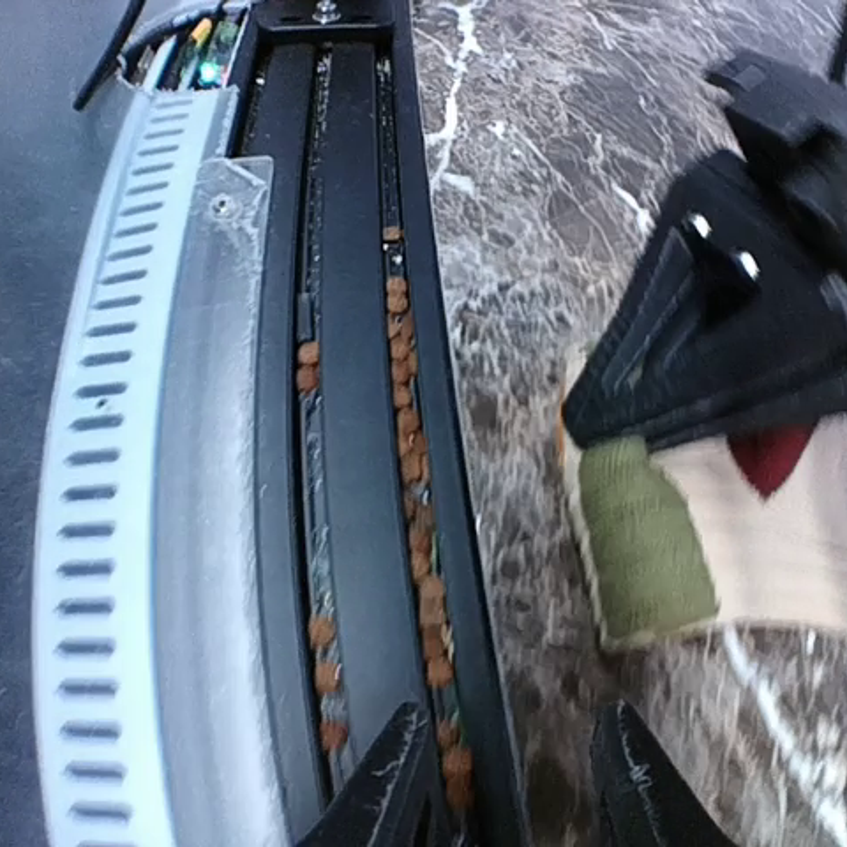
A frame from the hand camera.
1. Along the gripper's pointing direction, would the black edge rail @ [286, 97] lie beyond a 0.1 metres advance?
Yes
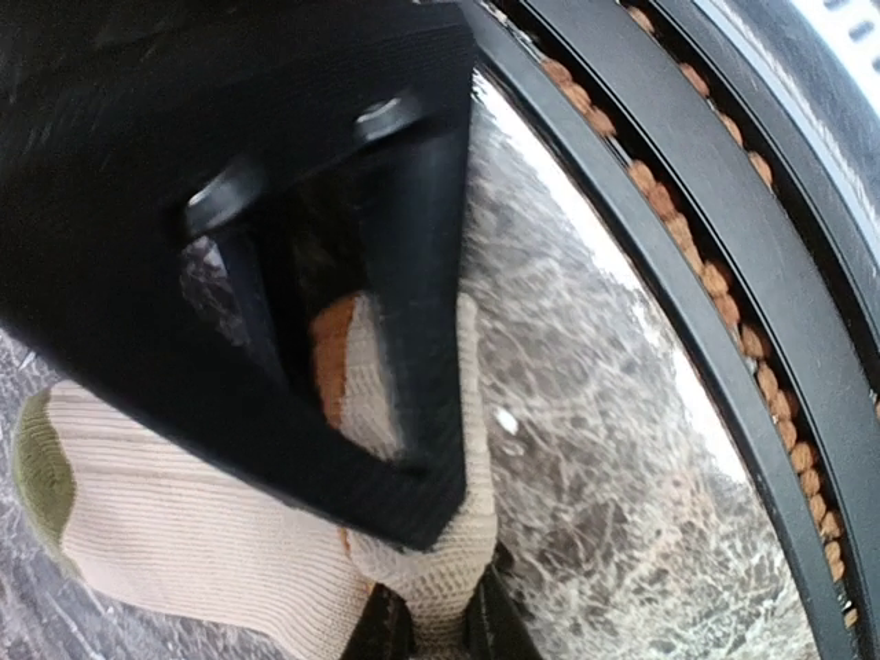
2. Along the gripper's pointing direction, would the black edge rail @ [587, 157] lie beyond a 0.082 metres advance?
No
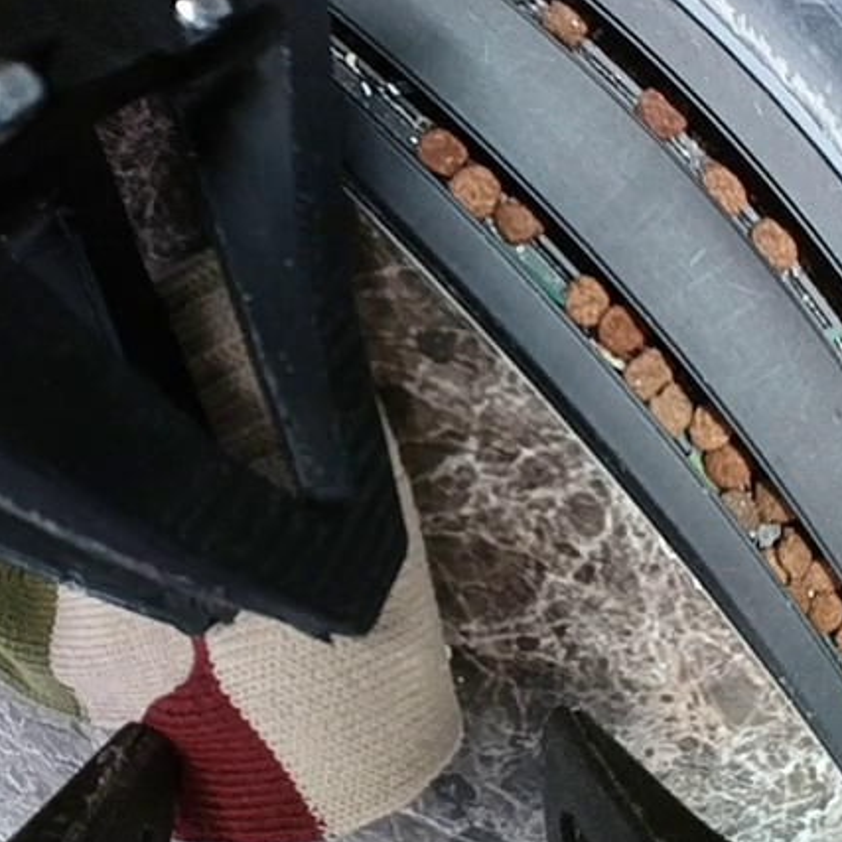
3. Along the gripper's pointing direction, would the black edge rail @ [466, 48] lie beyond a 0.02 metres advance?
Yes
